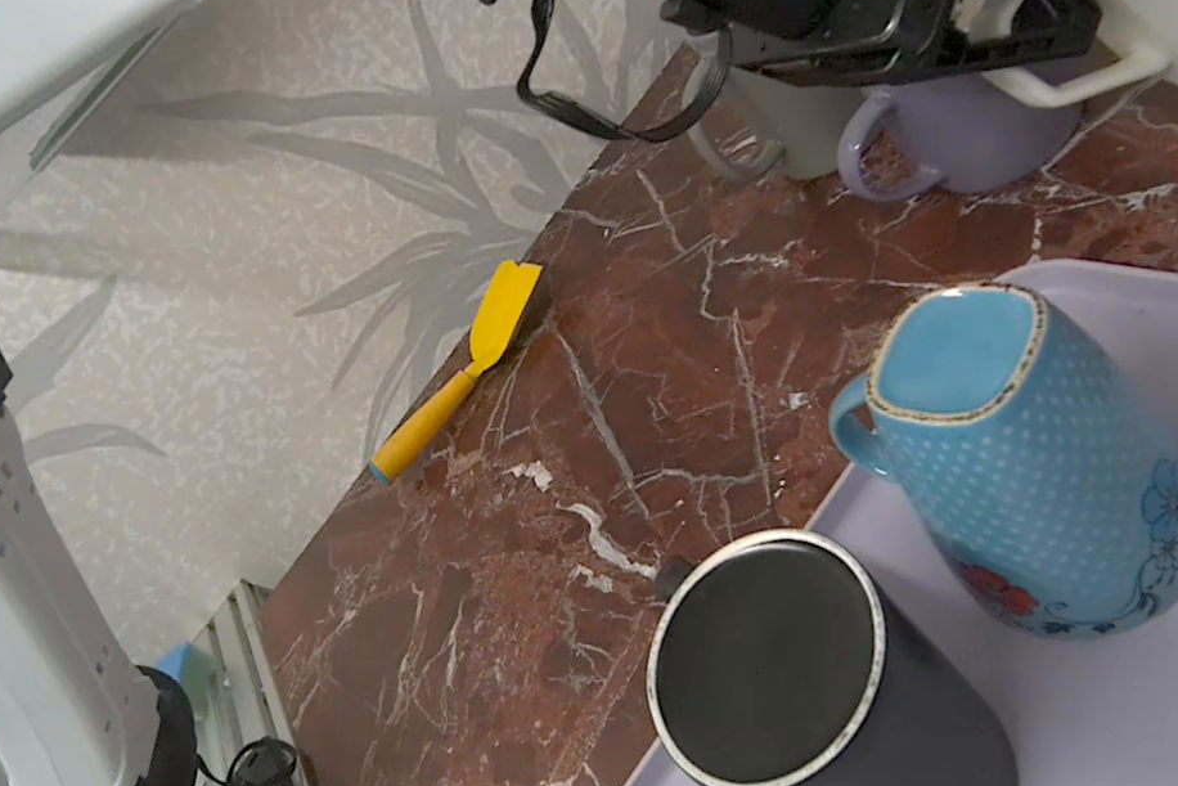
After mirroring the image left-to-right, would the blue flowered mug at pixel x=1042, y=470 sit to the left or right of the black mug at pixel x=818, y=717?
[a] left [b] right
Answer:
[a] left
If pixels are streamed from the bottom row upward, does the black mug at pixel x=818, y=717 arrive before the blue flowered mug at pixel x=1042, y=470?
[a] no [b] yes
Answer:
[b] yes
If you cut the picture in two and binned the half with the red flower decal, which half, left or right, did you bin?
[a] right [b] left
Answer:
[a] right
If the photo were rotated 180 degrees, which side of the black mug at pixel x=818, y=717 would the blue flowered mug at pixel x=1042, y=470 be on, right or left?
[a] right [b] left
Answer:
[b] left
Suppose a fan blew on the red flower decal from the side that faces the centre of the picture. Which way would it get pushed, right or left?
[a] left [b] right
Answer:
[b] right
